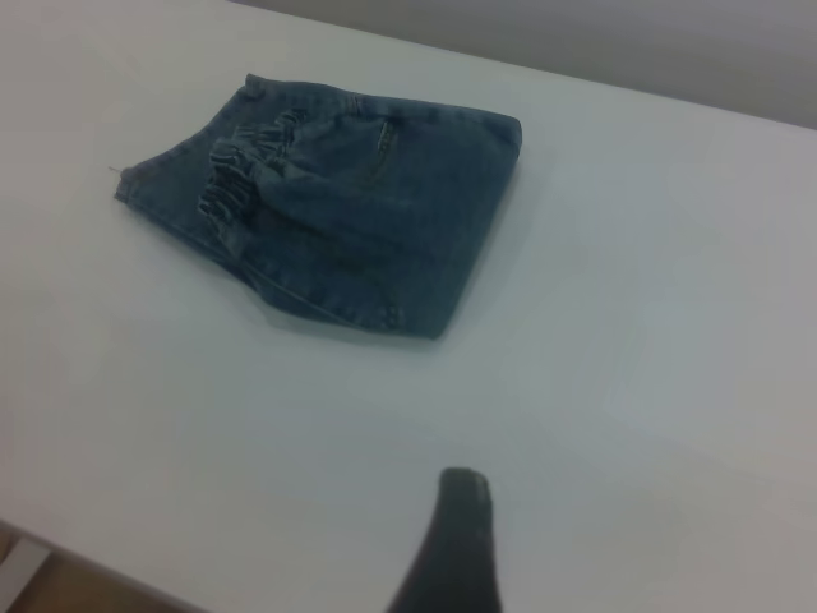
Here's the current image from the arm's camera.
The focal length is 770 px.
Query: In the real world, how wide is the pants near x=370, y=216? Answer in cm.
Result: 30.0 centimeters.
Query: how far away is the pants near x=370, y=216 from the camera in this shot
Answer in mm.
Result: 581 millimeters.
